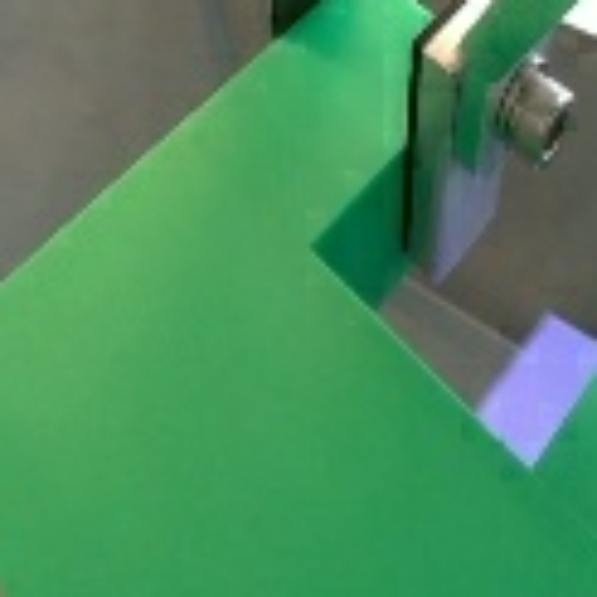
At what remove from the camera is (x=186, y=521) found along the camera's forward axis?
0.096 m

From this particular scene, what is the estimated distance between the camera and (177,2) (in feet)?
1.796

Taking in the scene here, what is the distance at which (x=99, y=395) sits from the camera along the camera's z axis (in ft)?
0.344

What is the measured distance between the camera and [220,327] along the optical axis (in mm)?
109

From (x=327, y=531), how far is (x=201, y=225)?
0.042m

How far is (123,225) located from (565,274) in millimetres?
401

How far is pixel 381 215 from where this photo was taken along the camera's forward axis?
128mm

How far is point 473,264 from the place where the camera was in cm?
49.7

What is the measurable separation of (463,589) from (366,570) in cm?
1.2

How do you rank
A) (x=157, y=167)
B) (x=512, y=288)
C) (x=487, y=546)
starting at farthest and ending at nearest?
(x=512, y=288)
(x=157, y=167)
(x=487, y=546)

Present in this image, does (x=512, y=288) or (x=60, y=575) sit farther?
(x=512, y=288)

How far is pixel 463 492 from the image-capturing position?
9.6 cm

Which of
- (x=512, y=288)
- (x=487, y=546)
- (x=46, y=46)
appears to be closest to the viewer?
(x=487, y=546)

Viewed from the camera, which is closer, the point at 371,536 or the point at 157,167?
the point at 371,536

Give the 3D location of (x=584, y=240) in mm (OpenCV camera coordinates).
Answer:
(177, -27, 461)

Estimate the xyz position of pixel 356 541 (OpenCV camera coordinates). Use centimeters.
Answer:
(0.7, 2.3, 9.4)

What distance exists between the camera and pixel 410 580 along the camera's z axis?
0.092 meters

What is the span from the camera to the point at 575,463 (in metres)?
0.097

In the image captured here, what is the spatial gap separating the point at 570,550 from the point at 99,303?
70 millimetres

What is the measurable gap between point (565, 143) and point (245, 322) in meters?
0.400

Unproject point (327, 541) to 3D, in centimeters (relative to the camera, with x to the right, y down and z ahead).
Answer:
(0.4, 2.3, 9.5)
